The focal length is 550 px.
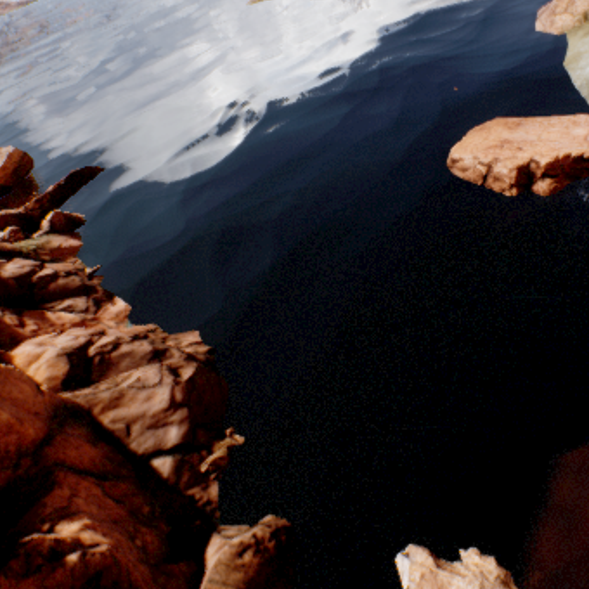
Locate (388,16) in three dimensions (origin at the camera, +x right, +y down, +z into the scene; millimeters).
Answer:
(5470, -16493, 30096)

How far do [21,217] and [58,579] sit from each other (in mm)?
16420

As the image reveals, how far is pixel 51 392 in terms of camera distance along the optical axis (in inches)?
430

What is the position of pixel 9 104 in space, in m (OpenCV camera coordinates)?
(-21.45, -14.89, 44.46)

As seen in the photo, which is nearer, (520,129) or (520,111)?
(520,129)

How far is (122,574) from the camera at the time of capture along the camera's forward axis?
764cm

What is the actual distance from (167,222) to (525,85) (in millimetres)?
13213

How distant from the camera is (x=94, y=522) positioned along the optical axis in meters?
8.37

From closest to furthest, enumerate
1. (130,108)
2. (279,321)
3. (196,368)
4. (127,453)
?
1. (127,453)
2. (196,368)
3. (279,321)
4. (130,108)

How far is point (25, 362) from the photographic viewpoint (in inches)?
477

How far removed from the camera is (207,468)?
10.8m

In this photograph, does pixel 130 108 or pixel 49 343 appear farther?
pixel 130 108

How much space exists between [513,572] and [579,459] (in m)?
1.84

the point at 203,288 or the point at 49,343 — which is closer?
the point at 49,343

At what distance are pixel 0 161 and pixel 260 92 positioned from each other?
11780mm

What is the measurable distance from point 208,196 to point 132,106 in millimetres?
16224

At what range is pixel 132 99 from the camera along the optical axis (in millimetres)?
33873

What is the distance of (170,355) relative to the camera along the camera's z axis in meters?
12.5

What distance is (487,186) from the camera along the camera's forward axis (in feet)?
45.9

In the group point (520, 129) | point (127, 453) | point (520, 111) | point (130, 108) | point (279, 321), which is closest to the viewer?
point (127, 453)

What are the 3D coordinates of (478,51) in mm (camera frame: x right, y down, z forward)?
(7832, -10415, 21439)

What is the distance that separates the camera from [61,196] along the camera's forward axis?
2404cm

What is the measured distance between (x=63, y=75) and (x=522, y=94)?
42.6 metres
